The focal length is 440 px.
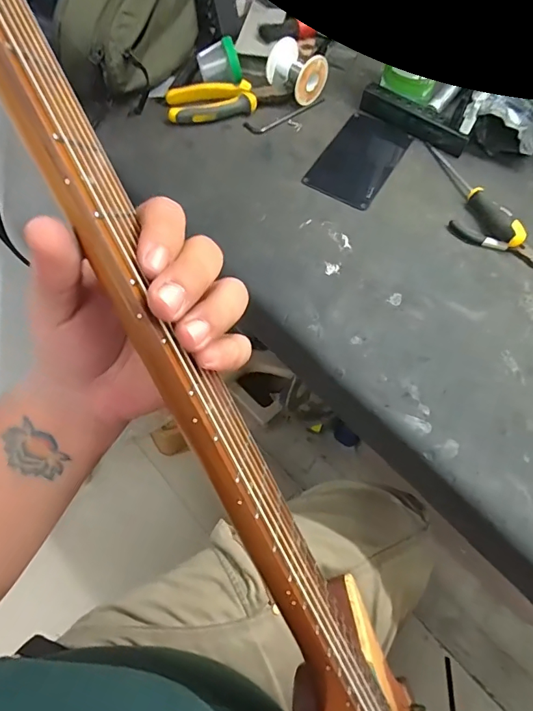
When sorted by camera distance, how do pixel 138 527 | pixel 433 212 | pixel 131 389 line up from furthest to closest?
pixel 138 527 → pixel 433 212 → pixel 131 389

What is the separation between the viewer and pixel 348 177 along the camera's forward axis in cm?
51.1

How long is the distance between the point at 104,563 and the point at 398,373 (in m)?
1.056

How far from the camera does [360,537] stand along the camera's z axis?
18.11 inches

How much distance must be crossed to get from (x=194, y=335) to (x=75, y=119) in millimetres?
107

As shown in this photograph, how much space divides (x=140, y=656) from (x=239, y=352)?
0.295 metres

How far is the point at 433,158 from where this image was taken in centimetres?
51.9

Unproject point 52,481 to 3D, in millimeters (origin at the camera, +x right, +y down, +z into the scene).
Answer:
(-135, 80, 276)

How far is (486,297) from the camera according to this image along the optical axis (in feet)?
1.427

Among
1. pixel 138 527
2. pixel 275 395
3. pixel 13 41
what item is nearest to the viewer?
pixel 13 41

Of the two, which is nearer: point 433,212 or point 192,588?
point 192,588

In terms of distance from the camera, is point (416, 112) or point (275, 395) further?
point (275, 395)

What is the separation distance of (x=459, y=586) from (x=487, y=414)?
31.55 inches

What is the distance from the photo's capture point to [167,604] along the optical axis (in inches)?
16.46

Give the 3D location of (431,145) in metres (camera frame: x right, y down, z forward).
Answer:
(0.200, -0.254, 0.529)

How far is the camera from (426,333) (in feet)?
1.345

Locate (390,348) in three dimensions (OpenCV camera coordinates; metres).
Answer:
(0.114, -0.007, 0.401)

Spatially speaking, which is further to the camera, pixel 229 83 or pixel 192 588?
pixel 229 83

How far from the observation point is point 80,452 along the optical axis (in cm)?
27.7

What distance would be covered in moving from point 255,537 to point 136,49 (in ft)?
1.748

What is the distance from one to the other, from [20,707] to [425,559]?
0.399 meters

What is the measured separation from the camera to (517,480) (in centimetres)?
35.5

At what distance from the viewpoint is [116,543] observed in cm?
114.9
